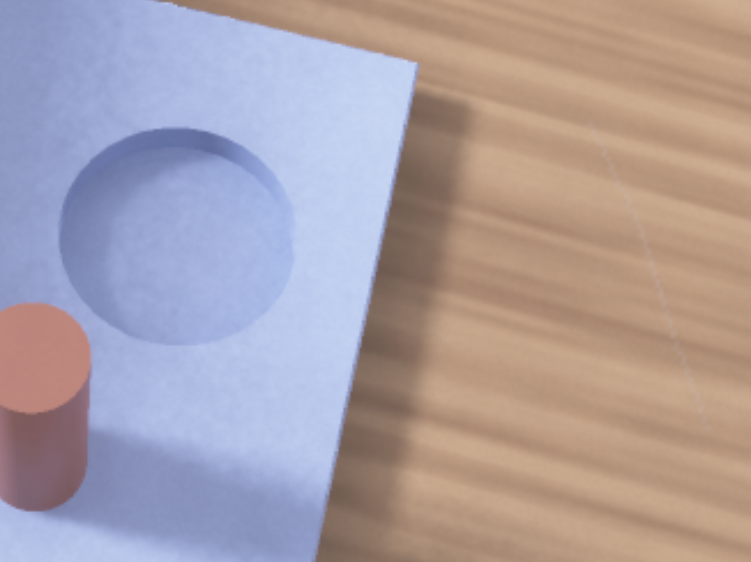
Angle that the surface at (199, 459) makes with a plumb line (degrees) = 90
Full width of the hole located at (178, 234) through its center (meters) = 0.033
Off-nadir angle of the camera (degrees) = 24
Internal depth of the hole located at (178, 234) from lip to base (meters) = 0.006
